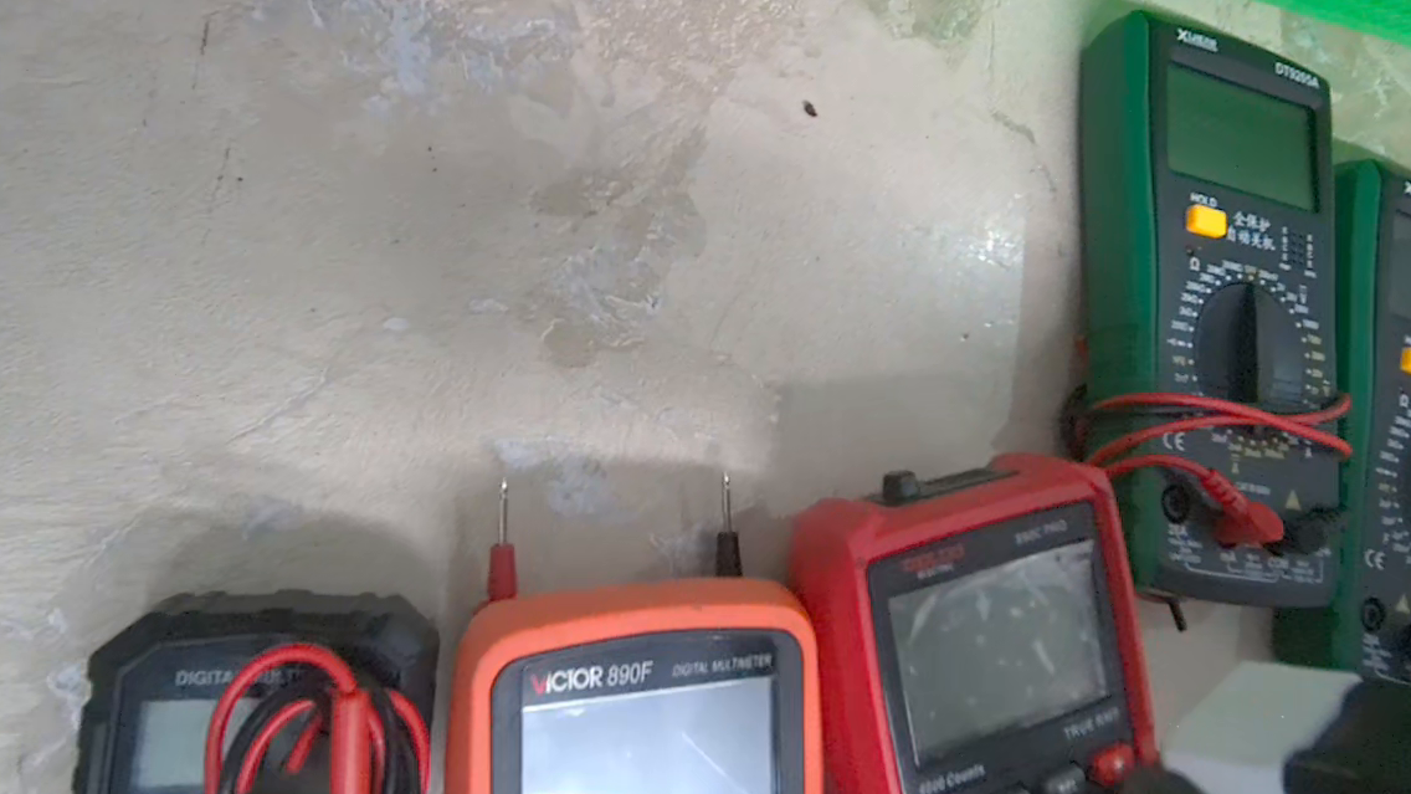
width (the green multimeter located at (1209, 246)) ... 3.2 inches.
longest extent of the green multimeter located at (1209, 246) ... 6.4 inches.
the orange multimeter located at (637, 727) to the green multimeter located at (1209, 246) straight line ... 8.2 inches.
